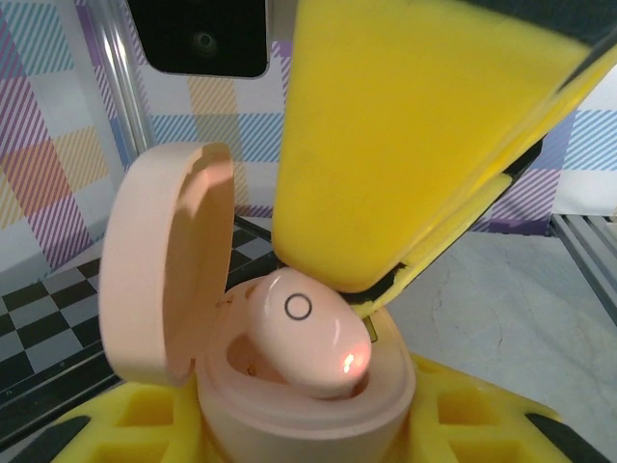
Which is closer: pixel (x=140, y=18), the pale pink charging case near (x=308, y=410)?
The pale pink charging case near (x=308, y=410) is the nearer one.
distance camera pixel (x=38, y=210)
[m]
Somewhere near 0.548m.
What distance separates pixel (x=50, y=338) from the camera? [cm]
It's 36.1cm away.
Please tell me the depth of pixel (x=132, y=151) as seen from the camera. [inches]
It's about 28.4in away.
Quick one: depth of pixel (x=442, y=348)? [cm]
Pixel (x=442, y=348) sits about 37.4cm away.
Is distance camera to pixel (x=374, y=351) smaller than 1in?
nope
